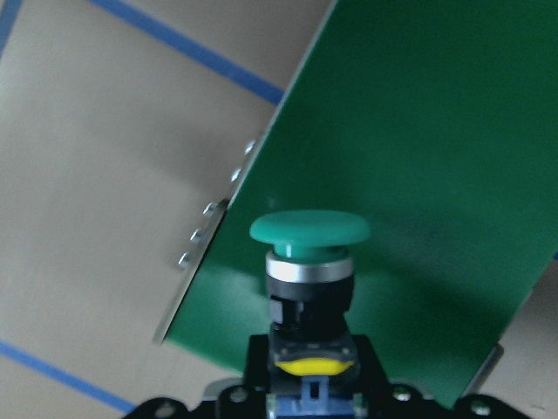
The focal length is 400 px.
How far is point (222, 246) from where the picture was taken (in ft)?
0.64

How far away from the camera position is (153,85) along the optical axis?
0.25m

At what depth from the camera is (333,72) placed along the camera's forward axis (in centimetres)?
18.1

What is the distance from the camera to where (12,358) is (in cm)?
28.8

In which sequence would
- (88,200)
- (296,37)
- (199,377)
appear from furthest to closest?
1. (199,377)
2. (88,200)
3. (296,37)

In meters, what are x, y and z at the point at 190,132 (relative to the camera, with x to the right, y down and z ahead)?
(-0.059, -0.049, 0.257)

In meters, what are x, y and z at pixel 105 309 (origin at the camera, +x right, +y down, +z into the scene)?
(-0.123, 0.070, 0.280)

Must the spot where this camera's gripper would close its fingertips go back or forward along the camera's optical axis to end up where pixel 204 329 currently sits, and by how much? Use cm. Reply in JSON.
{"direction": "forward", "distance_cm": 4.4}

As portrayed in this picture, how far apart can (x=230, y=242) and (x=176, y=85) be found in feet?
0.38

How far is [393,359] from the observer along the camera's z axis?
204mm

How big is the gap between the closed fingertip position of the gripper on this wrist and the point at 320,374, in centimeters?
3.6

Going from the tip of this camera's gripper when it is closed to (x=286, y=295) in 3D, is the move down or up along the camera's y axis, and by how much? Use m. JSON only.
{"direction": "up", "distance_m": 0.030}

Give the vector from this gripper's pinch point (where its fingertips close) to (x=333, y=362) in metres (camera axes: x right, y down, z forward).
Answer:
(0.004, -0.011, -0.036)

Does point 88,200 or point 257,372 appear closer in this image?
point 257,372

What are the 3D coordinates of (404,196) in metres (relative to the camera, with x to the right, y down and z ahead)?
(0.057, -0.006, 0.190)

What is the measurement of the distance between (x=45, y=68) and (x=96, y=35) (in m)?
0.04

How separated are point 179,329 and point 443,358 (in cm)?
13.4

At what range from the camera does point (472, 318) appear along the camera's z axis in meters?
0.20

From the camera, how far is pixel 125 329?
11.11 inches

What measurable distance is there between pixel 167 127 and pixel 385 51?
0.471 feet

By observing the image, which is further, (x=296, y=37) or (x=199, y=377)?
(x=199, y=377)

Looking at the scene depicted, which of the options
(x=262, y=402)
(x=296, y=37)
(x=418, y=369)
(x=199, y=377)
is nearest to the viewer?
(x=262, y=402)

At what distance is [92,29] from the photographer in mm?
248

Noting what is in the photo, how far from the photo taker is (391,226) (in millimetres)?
193

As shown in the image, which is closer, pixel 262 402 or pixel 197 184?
pixel 262 402

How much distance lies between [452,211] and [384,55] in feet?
0.26

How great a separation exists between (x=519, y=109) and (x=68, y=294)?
0.29 meters
